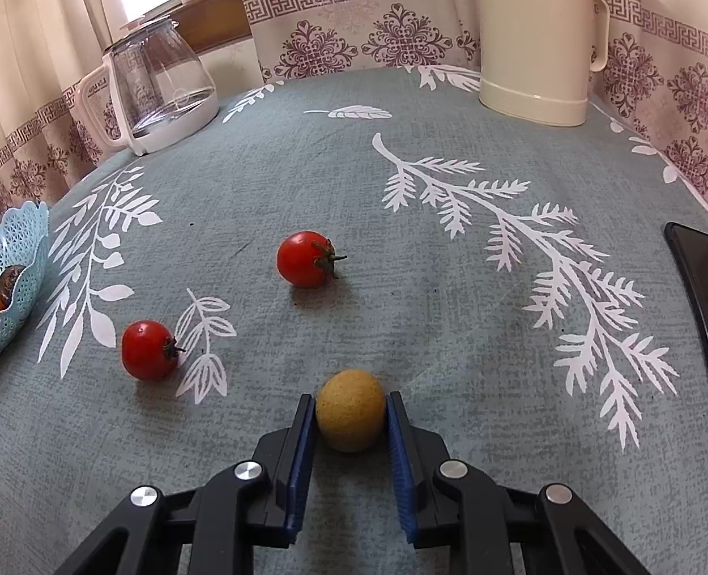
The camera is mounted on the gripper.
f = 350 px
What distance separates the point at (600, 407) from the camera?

Close to 10.5 centimeters.

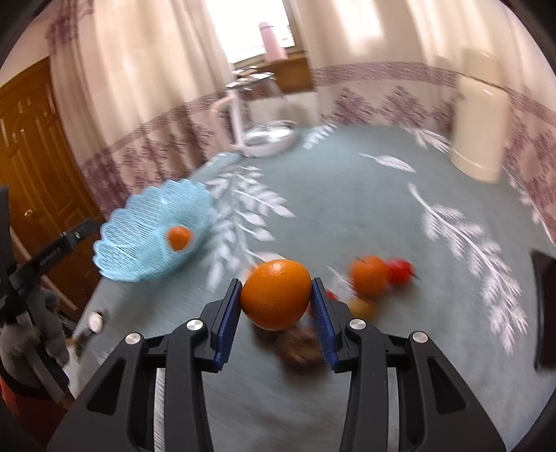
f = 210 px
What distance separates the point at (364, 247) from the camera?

Close to 23.0 centimeters.

